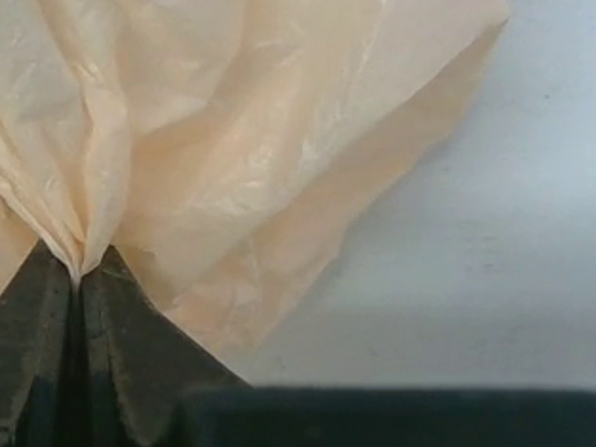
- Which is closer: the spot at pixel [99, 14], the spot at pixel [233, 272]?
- the spot at pixel [99, 14]
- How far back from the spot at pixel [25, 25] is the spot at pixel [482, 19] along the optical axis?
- 1.2 inches
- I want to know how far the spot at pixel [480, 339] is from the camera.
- 8.4 inches
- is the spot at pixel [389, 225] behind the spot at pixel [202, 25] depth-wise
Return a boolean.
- true
